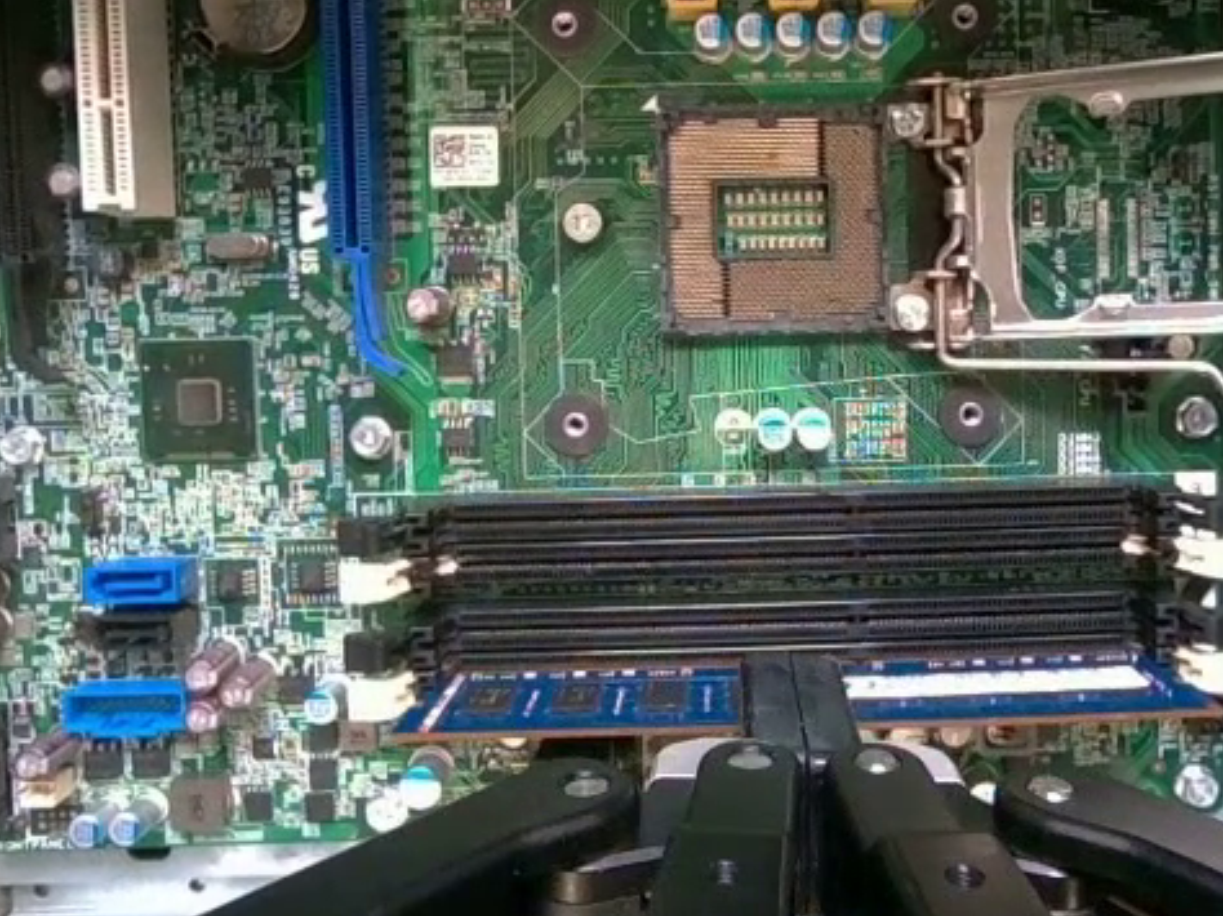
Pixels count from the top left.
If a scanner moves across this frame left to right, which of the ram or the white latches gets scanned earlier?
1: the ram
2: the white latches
1
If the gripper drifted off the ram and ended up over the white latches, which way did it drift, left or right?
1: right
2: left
1
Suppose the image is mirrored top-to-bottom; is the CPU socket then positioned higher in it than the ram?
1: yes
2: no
2
